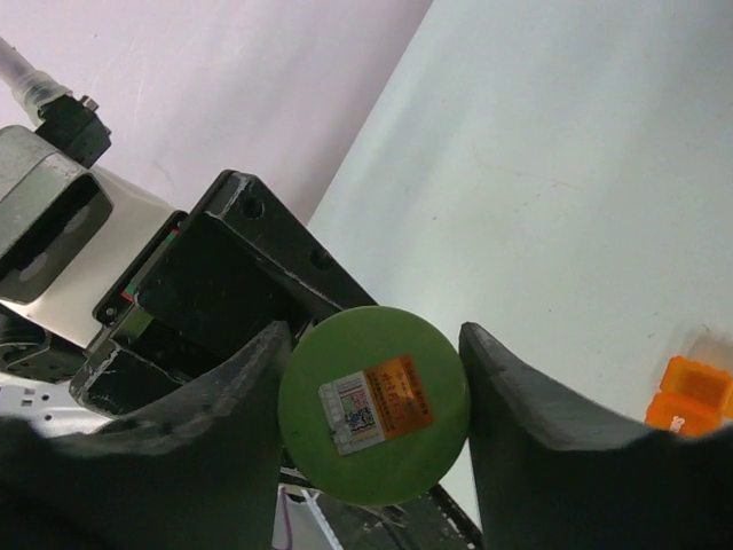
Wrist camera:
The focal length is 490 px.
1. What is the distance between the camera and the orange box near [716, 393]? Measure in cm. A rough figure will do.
32 cm.
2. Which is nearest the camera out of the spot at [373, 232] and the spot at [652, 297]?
The spot at [652, 297].
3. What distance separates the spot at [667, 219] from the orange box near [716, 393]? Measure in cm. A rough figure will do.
15 cm.
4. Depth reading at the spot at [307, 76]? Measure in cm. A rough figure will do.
73 cm.
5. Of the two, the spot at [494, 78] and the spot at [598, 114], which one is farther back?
The spot at [494, 78].
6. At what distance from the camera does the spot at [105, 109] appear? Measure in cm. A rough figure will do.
62 cm.
